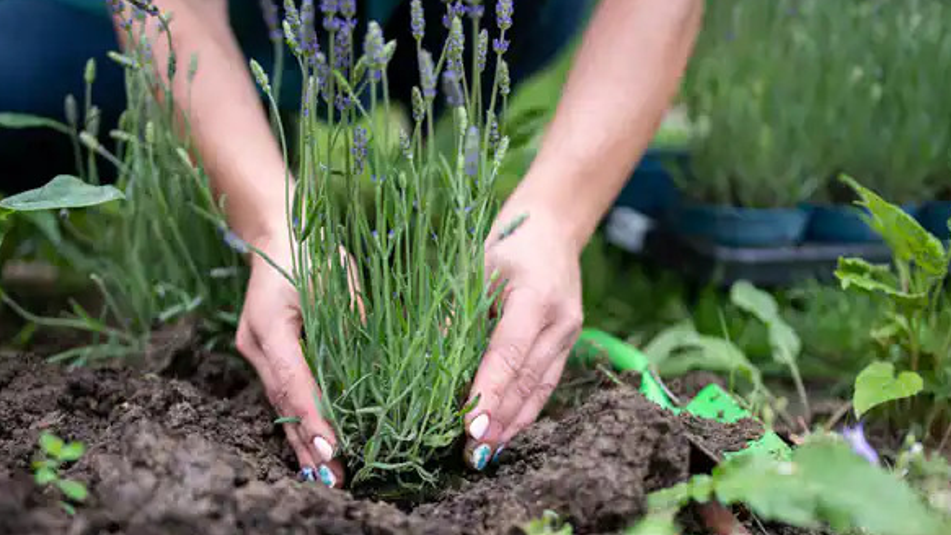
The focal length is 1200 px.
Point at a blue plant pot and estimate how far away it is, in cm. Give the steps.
Position in the image: (746, 225)
Edges: (676, 221), (806, 225)
Span in pixels = sqrt((806 - 676)^2 + (225 - 221)^2) = 130 px
Real span ≈ 13.7 cm
Distance = focal length * real span / span in pixels = 1200 * 13.7 / 130 = 126.5 cm
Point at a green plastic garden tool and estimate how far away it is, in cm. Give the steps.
Position in the image: (661, 397)
Edges: (579, 336), (790, 455)
Span in pixels = sqrt((790 - 579)^2 + (455 - 336)^2) = 242 px
Real span ≈ 17.6 cm
Distance = focal length * real span / span in pixels = 1200 * 17.6 / 242 = 87.3 cm
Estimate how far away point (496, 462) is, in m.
0.754
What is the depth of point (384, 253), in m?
0.712
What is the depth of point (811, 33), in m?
1.375
